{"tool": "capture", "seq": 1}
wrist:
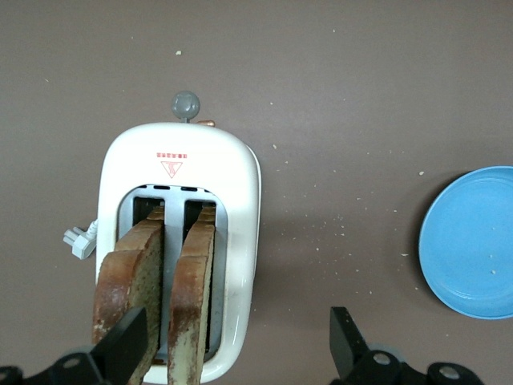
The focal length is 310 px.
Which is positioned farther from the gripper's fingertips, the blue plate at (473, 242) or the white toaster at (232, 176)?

The blue plate.

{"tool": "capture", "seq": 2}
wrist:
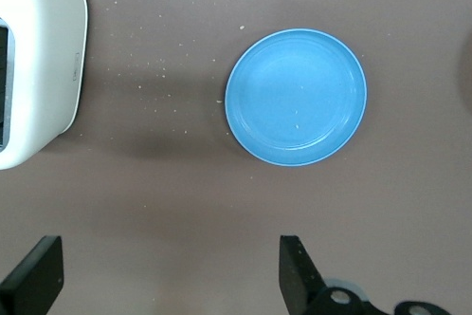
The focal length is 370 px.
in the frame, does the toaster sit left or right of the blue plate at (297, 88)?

Left.

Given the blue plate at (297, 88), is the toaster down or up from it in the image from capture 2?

Up.

